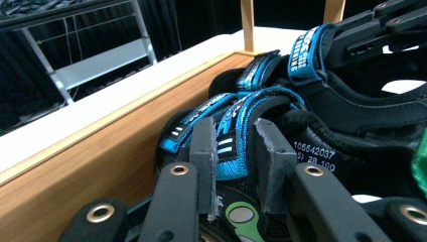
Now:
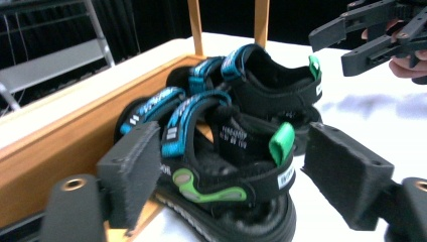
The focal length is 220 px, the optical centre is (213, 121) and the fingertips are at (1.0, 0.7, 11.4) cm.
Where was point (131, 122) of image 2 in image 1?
[173, 134]
